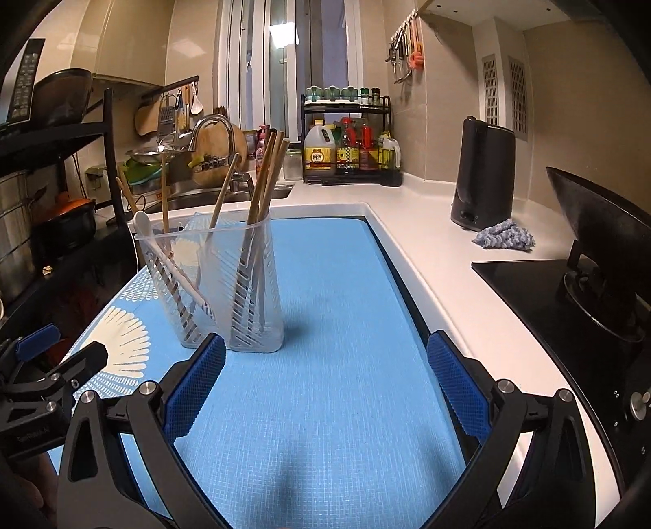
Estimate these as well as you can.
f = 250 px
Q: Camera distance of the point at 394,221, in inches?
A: 20.5
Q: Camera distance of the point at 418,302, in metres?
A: 0.306
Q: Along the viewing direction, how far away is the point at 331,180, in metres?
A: 0.994
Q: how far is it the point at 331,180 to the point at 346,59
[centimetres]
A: 74.0
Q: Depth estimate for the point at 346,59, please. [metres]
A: 0.974
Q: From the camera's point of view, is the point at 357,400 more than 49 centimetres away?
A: No.
